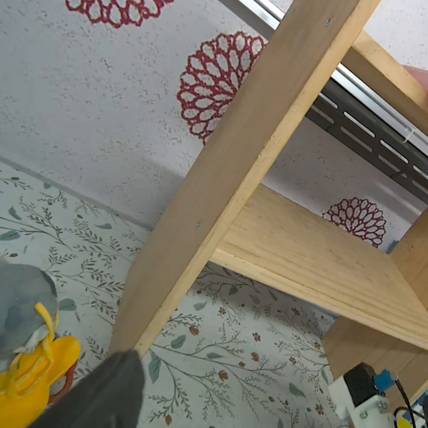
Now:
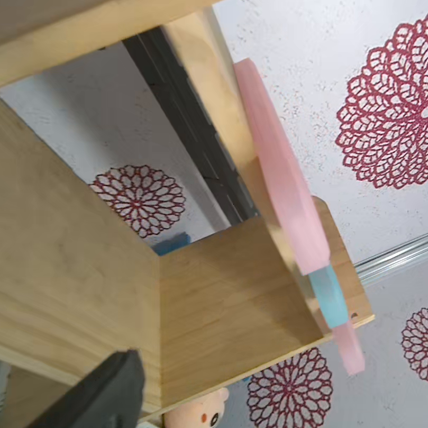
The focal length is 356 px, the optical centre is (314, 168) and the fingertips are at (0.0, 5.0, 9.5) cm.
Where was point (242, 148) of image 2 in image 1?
[417, 91]
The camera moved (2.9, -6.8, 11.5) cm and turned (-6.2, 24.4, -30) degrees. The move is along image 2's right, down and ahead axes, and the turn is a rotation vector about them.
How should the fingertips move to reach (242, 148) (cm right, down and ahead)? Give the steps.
In image 1: (417, 91)
Lens distortion: small, but non-square pixels can throw off triangulation
Estimated depth ~ 20.7 cm
Right of the camera = (x - centre x) * depth / focal length = (242 - 314) * 20.7 / 356 = -4.2 cm
Down from the camera = (y - centre y) * depth / focal length = (148 - 168) * 20.7 / 356 = -1.2 cm
From the fingertips = (right, down, depth) - fingertips = (-4.2, -1.2, 20.7) - (0.0, 5.0, 9.5) = (-4.2, -6.2, 11.2) cm
Would closing now pinch that exact spot? no
